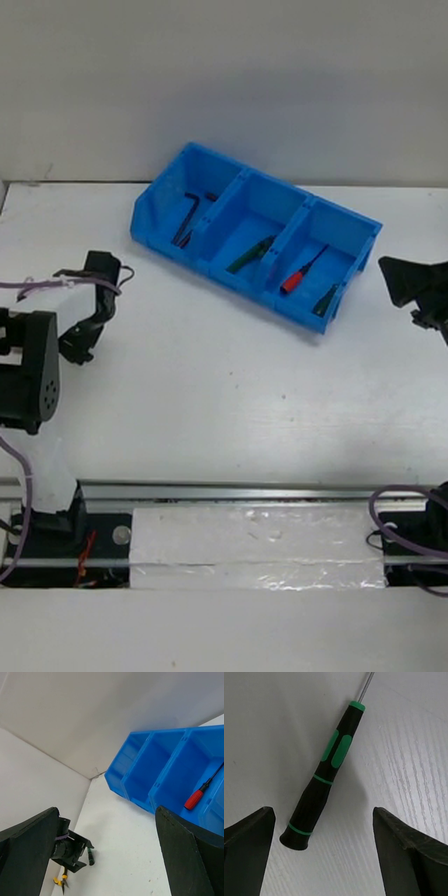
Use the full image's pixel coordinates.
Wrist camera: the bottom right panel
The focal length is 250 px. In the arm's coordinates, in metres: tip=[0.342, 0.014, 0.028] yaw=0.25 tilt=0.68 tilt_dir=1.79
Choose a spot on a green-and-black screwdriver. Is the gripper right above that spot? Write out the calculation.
Green-and-black screwdriver: at (328, 771)
Spot straight below the gripper: (321, 807)
Error right in the image ≈ 0.005 m
Error up in the image ≈ 0.023 m
Image right, in the arm's axes = (cos(yaw), sin(yaw)) = (cos(0.25), sin(0.25)) = (0.969, 0.247)
Image up, in the arm's axes = (-sin(yaw), cos(yaw)) = (-0.247, 0.969)
Move = error right × image right + error up × image up = 0.005 × (0.969, 0.247) + 0.023 × (-0.247, 0.969) = (-0.001, 0.024) m
Target = tip + move = (0.342, 0.014) + (-0.001, 0.024) = (0.341, 0.038) m
Distance to move = √((-0.001)² + 0.024²) = 0.024 m
Lined up (within 0.02 m)? 0.024 ≥ 0.02, so no
